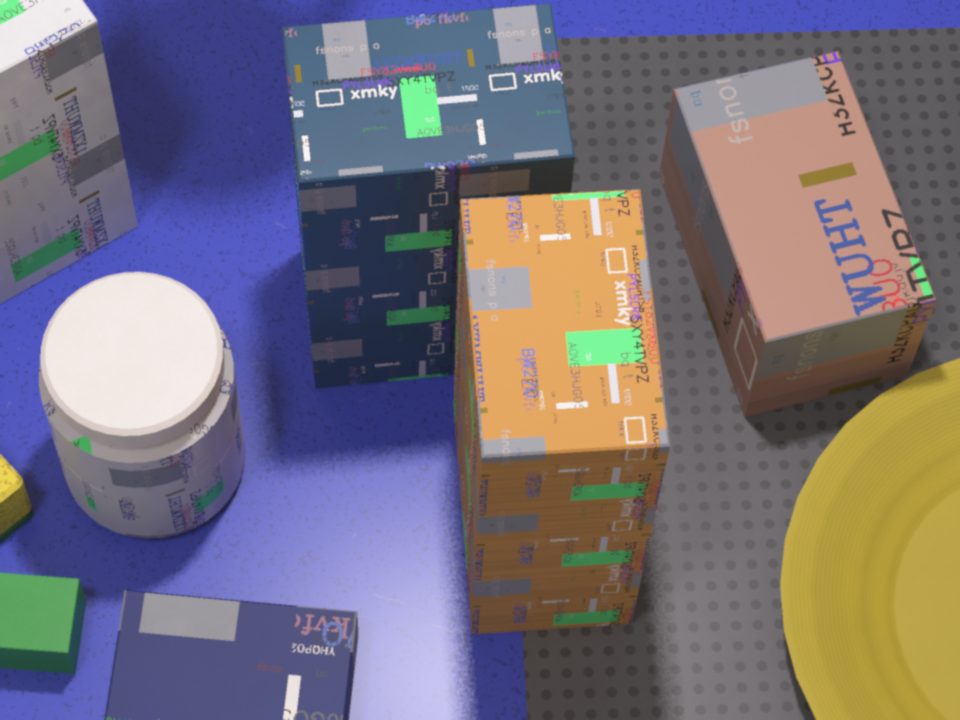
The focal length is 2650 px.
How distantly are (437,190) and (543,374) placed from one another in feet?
0.295

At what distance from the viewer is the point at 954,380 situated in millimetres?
1064

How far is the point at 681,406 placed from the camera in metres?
1.075

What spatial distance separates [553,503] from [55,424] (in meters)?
0.194

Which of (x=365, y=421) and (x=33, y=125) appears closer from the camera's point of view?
(x=33, y=125)

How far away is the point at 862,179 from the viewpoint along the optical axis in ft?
3.413

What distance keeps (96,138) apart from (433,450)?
0.182m

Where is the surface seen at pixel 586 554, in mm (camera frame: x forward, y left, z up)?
(961, -39, -71)

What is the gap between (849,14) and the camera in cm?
115.8

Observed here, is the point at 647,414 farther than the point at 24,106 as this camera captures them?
No

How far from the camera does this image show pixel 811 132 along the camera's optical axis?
3.442ft

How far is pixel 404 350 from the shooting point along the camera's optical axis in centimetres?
105.1

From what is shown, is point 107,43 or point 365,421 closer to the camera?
point 365,421

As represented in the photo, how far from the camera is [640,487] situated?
2.976 ft

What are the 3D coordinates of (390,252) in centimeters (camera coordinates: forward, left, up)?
(97.5, 3.3, 4.0)

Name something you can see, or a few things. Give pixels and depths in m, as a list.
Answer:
- jar [142, 404]: 0.959 m

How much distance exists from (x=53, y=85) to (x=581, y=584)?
0.884ft

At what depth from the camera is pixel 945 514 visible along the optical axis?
1.053 meters
